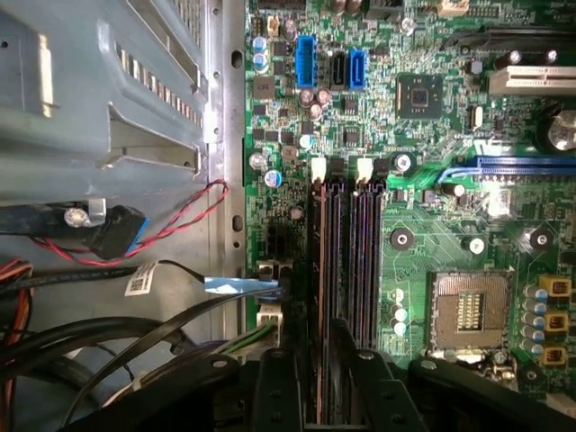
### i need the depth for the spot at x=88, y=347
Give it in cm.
18 centimeters.

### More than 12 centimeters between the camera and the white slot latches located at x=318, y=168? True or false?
True.

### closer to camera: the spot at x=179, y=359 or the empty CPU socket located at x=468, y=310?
The spot at x=179, y=359.

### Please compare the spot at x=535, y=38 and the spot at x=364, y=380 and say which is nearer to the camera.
The spot at x=364, y=380.

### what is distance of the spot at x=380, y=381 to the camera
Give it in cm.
10 centimeters.

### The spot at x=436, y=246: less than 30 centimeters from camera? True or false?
True.

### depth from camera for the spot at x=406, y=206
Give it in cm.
18 centimeters.

